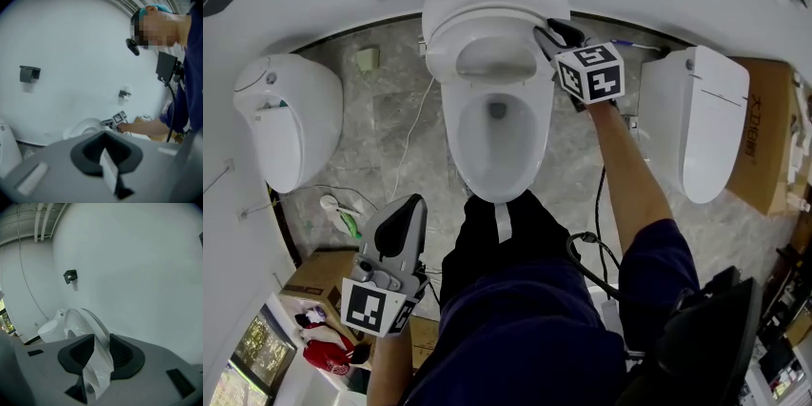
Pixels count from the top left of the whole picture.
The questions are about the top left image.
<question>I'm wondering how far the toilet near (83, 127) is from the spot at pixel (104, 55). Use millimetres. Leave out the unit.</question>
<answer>736</answer>
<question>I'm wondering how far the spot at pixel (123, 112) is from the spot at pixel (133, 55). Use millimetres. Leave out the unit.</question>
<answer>935</answer>
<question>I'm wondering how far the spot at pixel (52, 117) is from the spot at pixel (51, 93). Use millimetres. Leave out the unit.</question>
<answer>271</answer>
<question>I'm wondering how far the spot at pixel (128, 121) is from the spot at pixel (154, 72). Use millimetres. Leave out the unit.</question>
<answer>1454</answer>
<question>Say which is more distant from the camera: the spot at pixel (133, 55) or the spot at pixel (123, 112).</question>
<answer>spot at pixel (133, 55)</answer>
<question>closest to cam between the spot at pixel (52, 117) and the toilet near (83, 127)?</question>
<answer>toilet near (83, 127)</answer>
